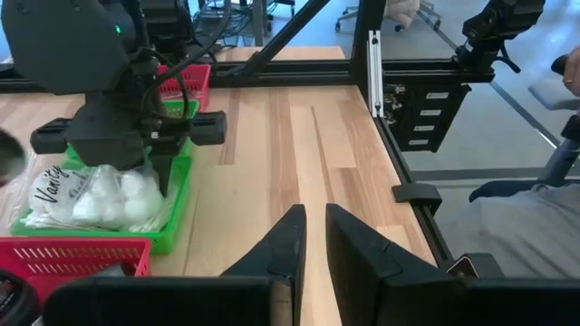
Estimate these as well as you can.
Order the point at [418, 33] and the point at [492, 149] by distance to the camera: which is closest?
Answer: The point at [492, 149].
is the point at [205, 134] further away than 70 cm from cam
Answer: No.
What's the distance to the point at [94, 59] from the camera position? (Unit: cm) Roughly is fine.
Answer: 19 cm.
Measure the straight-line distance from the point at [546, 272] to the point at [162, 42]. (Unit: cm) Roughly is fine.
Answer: 81 cm.
